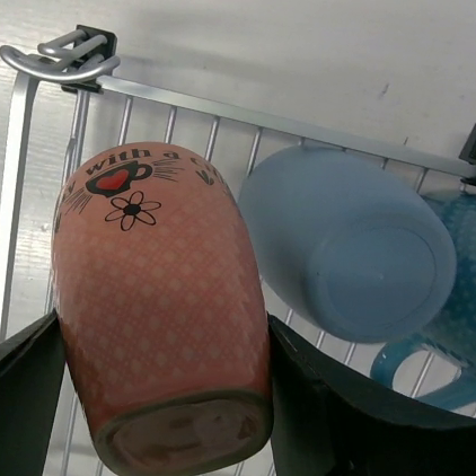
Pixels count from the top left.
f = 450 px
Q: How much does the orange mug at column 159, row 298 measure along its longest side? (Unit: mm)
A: 100
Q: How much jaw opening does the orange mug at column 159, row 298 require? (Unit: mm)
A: 54
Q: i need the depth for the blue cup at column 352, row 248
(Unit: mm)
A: 148
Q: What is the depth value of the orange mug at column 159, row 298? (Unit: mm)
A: 105
